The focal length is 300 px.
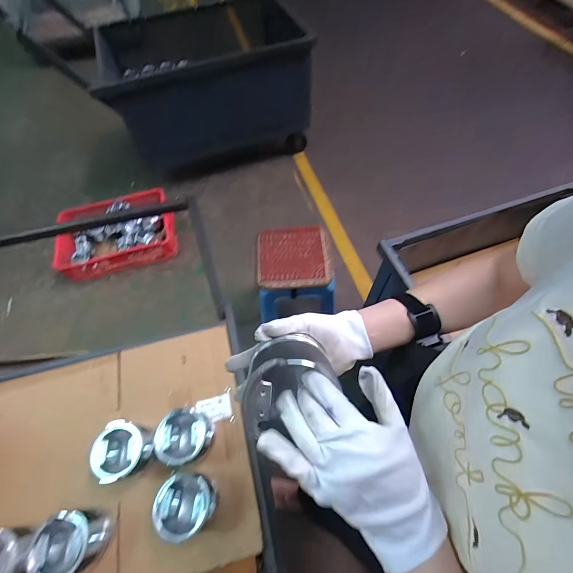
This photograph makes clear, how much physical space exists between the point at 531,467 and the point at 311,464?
15.5 cm

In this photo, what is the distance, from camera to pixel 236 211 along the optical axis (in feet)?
6.252

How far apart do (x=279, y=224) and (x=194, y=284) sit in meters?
0.665

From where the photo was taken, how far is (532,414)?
0.208 meters

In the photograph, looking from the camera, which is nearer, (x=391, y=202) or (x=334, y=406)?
(x=334, y=406)

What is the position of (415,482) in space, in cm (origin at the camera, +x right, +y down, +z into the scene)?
(10.9, 16.5, 25.6)

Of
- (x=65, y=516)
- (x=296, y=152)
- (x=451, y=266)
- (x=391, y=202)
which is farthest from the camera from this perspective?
(x=296, y=152)

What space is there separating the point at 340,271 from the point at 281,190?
78.2 centimetres

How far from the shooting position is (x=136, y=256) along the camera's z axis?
1691mm

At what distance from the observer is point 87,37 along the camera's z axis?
5.192 ft

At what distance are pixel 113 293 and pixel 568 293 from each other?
1.793m

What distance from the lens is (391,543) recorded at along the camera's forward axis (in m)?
0.245

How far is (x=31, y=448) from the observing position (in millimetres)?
696

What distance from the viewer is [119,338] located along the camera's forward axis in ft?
4.672

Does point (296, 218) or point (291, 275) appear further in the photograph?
point (296, 218)

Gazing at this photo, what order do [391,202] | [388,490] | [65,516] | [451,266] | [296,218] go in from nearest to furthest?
[388,490] → [65,516] → [451,266] → [391,202] → [296,218]

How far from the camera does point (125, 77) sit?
178.1cm

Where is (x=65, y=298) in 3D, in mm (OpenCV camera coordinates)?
(-1142, 62, 1566)

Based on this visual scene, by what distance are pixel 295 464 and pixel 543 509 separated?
0.167 m

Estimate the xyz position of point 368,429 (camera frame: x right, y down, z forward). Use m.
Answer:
(0.070, 0.122, 0.259)

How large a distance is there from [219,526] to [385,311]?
55.9 centimetres

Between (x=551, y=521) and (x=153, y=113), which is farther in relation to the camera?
(x=153, y=113)

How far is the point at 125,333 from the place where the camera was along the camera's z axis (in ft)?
4.723
